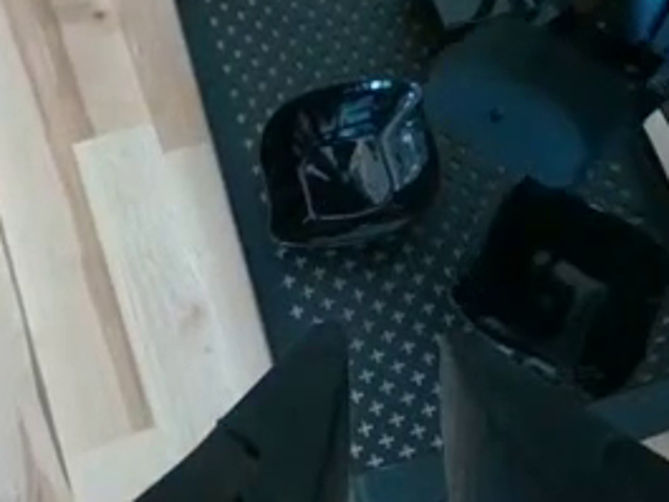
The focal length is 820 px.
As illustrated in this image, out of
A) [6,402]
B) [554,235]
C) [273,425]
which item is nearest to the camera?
[273,425]

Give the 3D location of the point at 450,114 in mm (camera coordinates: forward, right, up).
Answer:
(282, 40, 47)

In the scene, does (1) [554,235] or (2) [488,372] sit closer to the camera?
(2) [488,372]

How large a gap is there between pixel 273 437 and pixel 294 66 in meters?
0.399

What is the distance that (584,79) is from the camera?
27.0 cm

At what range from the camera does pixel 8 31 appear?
447mm

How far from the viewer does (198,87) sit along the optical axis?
0.445 metres

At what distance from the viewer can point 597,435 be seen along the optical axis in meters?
0.076

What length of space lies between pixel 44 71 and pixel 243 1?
11.8 cm

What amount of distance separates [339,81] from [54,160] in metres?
0.159

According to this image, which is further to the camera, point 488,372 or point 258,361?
point 258,361

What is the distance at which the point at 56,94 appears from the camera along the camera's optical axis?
437 millimetres

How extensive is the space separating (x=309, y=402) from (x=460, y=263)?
348 mm

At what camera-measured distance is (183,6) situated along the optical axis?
460 mm

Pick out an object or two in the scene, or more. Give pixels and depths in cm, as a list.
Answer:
- single plate (556, 286): 41.6 cm

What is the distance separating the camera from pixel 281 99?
0.447m

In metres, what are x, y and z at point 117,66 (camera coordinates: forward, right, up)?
(0.446, -0.120, 0.102)

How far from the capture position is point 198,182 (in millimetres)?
427
